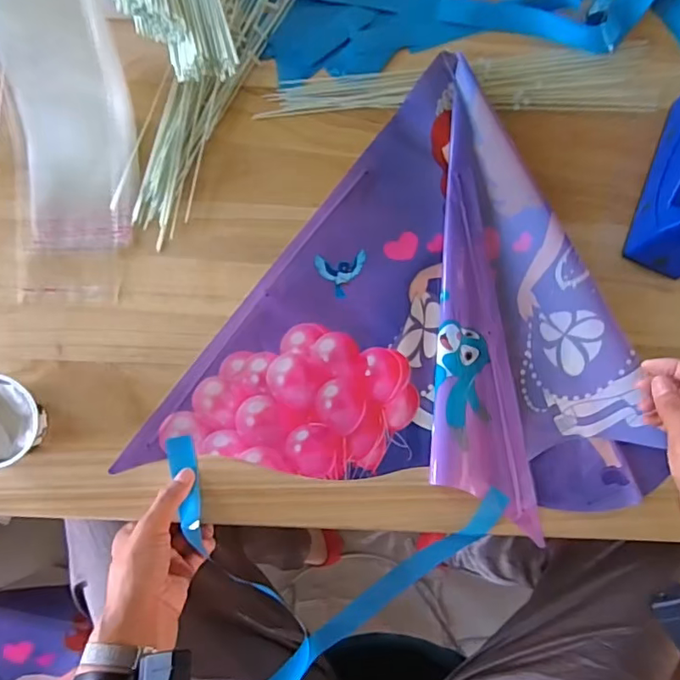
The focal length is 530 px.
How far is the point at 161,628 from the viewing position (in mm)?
420

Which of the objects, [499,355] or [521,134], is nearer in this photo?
[499,355]

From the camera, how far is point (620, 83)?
2.057 ft

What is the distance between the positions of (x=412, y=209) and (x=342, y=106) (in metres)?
0.135

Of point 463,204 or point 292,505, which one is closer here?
point 292,505

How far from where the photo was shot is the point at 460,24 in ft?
2.109

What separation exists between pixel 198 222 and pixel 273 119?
14.0 centimetres

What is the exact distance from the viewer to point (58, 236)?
55.6cm

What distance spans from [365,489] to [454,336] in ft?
0.592

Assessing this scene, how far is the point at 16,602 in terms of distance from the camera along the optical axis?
0.813 metres

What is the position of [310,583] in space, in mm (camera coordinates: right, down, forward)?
(-58, 509, 1053)

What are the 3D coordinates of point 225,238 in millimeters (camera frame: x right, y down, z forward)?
(-114, -99, 567)

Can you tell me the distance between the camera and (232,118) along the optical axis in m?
0.594

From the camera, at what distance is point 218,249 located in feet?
1.847

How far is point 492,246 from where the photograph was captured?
1.887ft

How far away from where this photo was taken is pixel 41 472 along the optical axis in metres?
0.509

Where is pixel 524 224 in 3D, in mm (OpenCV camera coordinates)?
(199, -120, 571)

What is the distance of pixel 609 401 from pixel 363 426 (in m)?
0.261

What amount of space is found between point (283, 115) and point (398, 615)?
829 millimetres

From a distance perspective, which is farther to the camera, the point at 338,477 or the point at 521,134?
the point at 521,134

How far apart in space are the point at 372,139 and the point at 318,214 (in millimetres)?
107
